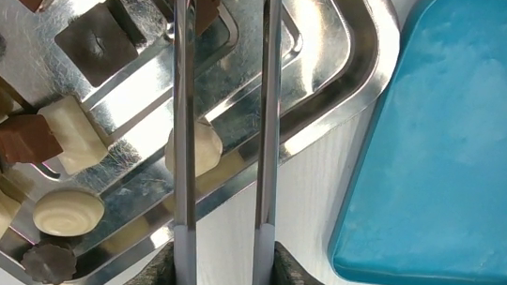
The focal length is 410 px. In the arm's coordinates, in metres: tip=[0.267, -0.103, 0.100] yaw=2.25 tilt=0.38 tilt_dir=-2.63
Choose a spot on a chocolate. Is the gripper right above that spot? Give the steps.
Chocolate: pixel (23, 138)
Spot straight below the gripper: (216, 158)
Gap right in the picture ~ -0.088 m
Gap up in the picture ~ 0.023 m
Picture right, in the arm's axes = (cos(yaw), sin(yaw)) = (cos(2.25), sin(2.25)) = (-0.628, 0.778)
Picture up, in the arm's axes = (-sin(yaw), cos(yaw)) = (-0.778, -0.628)
Move = gap right * picture right + gap up * picture up = -0.088 * (-0.628, 0.778) + 0.023 * (-0.778, -0.628) = (0.037, -0.083) m
Goal = tip + move = (0.267, -0.103) + (0.037, -0.083) = (0.304, -0.186) m
Length of the move = sqrt(0.037**2 + (-0.083)**2) = 0.091 m
Lined up (within 0.02 m)? 0.091 >= 0.02, so no
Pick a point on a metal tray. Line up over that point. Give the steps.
Metal tray: pixel (341, 24)
Spot straight below the gripper: (216, 158)
Gap right in the picture ~ 0.064 m
Gap up in the picture ~ 0.065 m
Picture right, in the arm's axes = (cos(yaw), sin(yaw)) = (cos(2.25), sin(2.25)) = (-0.628, 0.778)
Picture up, in the arm's axes = (-sin(yaw), cos(yaw)) = (-0.778, -0.628)
Move = gap right * picture right + gap up * picture up = 0.064 * (-0.628, 0.778) + 0.065 * (-0.778, -0.628) = (-0.091, 0.009) m
Goal = tip + move = (0.267, -0.103) + (-0.091, 0.009) = (0.176, -0.094) m
Length of the move = sqrt((-0.091)**2 + 0.009**2) = 0.091 m
Already lined up (within 0.02 m)? 0.091 >= 0.02, so no
